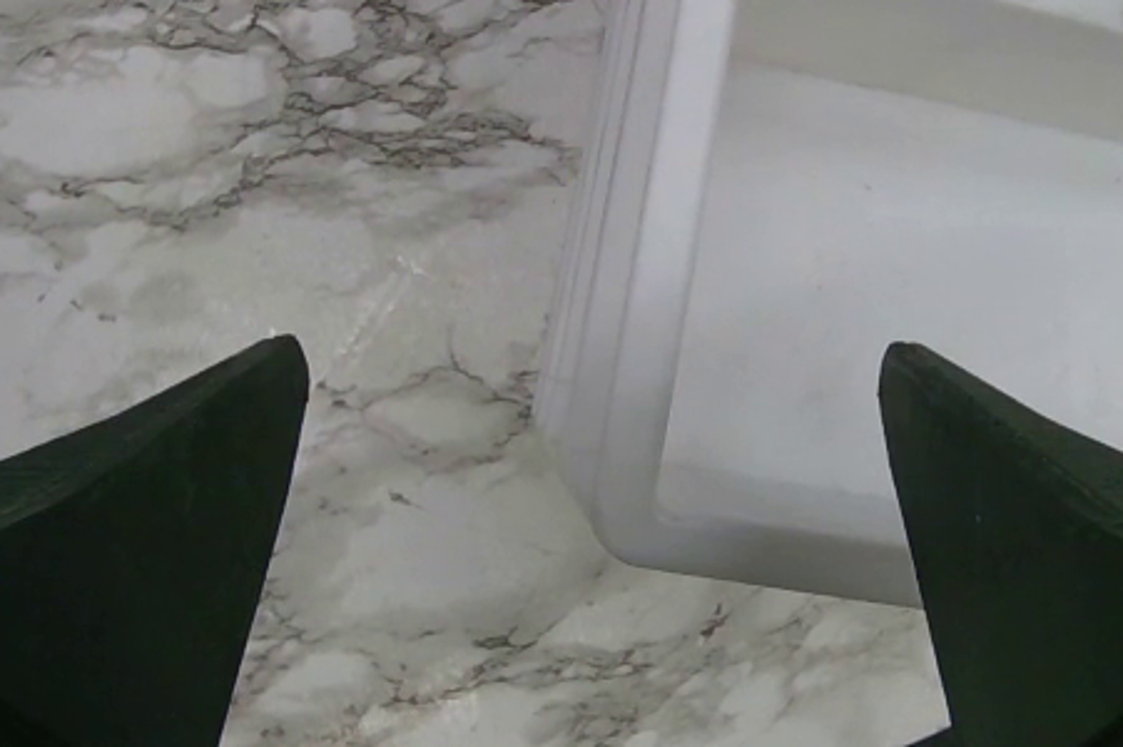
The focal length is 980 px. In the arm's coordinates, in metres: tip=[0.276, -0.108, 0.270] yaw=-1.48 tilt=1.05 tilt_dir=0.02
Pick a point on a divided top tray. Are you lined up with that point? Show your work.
Divided top tray: at (1002, 78)
Where the gripper would land if it went straight down: (591, 362)
Error right in the image ≈ 0.085 m
Error up in the image ≈ 0.059 m
Image right, in the arm's axes = (cos(yaw), sin(yaw)) = (cos(-1.48), sin(-1.48)) = (0.091, -0.996)
Image up, in the arm's axes = (-sin(yaw), cos(yaw)) = (0.996, 0.091)
Move = error right * image right + error up * image up = 0.085 * (0.091, -0.996) + 0.059 * (0.996, 0.091) = (0.066, -0.079) m
Target = tip + move = (0.276, -0.108) + (0.066, -0.079) = (0.342, -0.187) m
Distance to move = sqrt(0.066^2 + (-0.079)^2) = 0.103 m
Lined up (within 0.02 m)? 0.103 >= 0.02, so no
